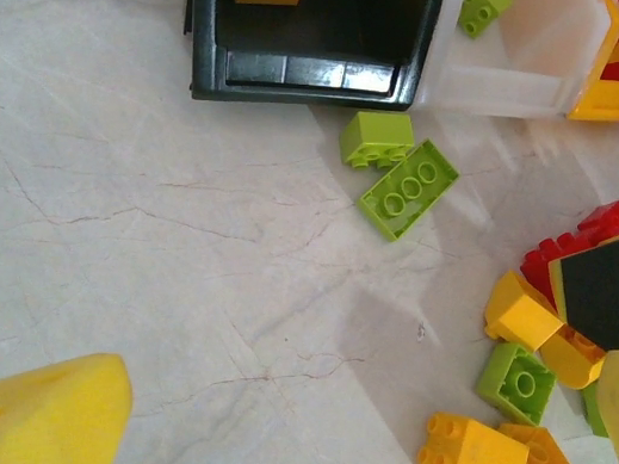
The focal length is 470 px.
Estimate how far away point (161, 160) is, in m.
0.24
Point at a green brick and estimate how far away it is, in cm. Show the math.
Position in the image: (415, 184)
Edge pixels: (391, 171), (427, 210)
Size in pixels = √((427 - 391)² + (210 - 171)²) = 53 px
Real size ≈ 3.2 cm
Depth = focal length × real size / size in pixels = 470 × 3.2 / 53 = 28.4 cm
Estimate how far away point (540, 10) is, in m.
0.32
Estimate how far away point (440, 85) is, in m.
0.27
